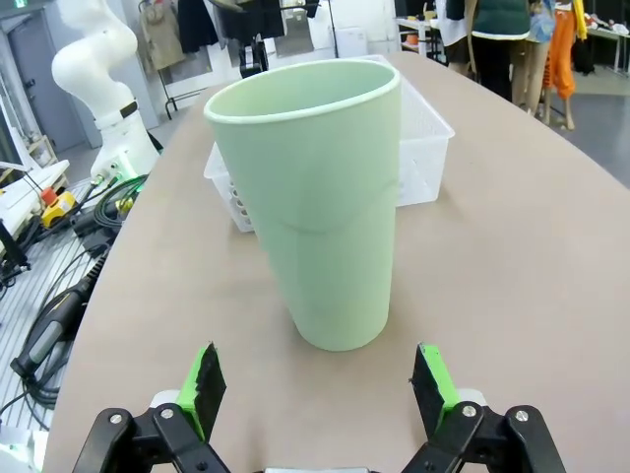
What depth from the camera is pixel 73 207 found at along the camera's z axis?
0.67 meters

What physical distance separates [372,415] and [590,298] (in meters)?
0.19

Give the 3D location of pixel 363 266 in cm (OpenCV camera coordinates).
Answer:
(2.2, 0.9, 17.3)

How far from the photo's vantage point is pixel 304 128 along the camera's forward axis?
116mm

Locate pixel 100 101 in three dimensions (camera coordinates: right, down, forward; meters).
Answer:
(-0.484, -0.328, 0.648)

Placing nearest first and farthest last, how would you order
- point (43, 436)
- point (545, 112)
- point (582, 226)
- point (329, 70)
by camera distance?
point (329, 70)
point (582, 226)
point (43, 436)
point (545, 112)

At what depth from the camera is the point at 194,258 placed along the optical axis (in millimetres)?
321

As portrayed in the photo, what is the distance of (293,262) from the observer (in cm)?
16.9

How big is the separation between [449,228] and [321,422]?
0.20 m

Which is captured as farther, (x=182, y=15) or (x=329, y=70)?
(x=182, y=15)

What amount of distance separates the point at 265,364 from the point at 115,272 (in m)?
0.20

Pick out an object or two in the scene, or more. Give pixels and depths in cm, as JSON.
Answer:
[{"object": "tabletop", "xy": [512, 266], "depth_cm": 25.3}, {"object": "upright mint green cup", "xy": [320, 197], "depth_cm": 13.8}]

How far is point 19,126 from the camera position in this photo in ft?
7.61

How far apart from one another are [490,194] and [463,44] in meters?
2.00

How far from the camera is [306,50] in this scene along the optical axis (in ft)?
11.58

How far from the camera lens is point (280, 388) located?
0.21 m

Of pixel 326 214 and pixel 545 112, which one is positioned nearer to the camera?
pixel 326 214

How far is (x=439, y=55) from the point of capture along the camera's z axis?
8.003 feet
